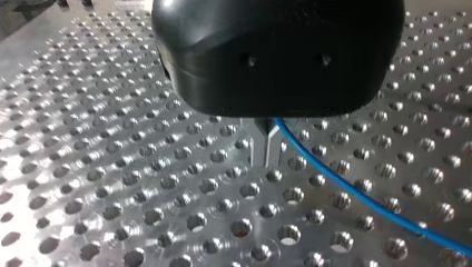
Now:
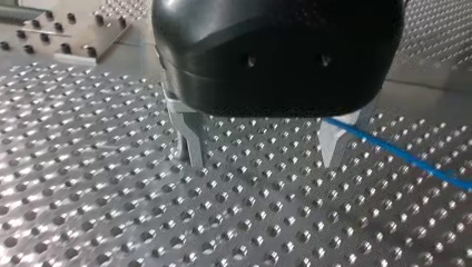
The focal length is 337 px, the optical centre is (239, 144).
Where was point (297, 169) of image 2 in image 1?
[433, 77]
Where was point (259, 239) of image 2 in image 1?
[407, 157]
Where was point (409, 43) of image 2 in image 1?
out of view
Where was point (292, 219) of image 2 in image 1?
[445, 132]
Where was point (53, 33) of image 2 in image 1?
out of view
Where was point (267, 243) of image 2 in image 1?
[419, 161]
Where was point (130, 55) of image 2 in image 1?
out of view
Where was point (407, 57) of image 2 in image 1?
out of view
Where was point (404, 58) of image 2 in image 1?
out of view
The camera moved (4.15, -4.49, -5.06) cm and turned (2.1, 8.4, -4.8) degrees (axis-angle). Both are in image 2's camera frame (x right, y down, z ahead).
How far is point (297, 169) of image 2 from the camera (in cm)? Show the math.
Same point in image 1: (433, 77)
Lens distortion: small
Without the rotation = (433, 77) rotated by (-2.1, -8.4, 4.8) degrees = (375, 107)
Parallax in x = 375 - 297 = 78 px
Pixels from centre = 375 - 239 = 136 px
Depth = (focal length · move right - pixels from centre · move ahead) / parallax = (337 · 4.15 - 136 · (-5.06)) / 78 = (1398.55 - (-688.16)) / 78 = 2086.71 / 78 = 26.8 cm
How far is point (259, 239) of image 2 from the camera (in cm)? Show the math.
Same point in image 1: (407, 157)
Lens distortion: small
Without the rotation = (407, 157) rotated by (-2.1, -8.4, 4.8) degrees = (347, 180)
Parallax in x = 347 - 259 = 88 px
Pixels from centre = 347 - 239 = 108 px
Depth = (focal length · move right - pixels from centre · move ahead) / parallax = (337 · 4.15 - 108 · (-5.06)) / 88 = (1398.55 - (-546.48)) / 88 = 1945.03 / 88 = 22.1 cm
